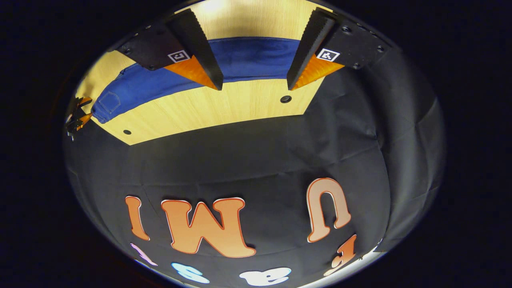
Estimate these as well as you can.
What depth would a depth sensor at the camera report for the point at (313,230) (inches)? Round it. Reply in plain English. Approximately 13in.
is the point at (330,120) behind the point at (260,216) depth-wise Yes
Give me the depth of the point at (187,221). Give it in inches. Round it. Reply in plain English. Roughly 13in from the viewpoint.
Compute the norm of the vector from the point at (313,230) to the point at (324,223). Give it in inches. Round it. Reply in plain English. Close to 2in.
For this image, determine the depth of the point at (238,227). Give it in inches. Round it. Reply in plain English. Roughly 13in from the viewpoint.
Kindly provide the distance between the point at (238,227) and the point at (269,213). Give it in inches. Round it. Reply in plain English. Just about 5in.
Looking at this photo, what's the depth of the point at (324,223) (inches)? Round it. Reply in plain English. 13in or so.
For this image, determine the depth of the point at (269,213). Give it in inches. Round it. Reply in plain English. The camera is 15in from the point at (269,213).
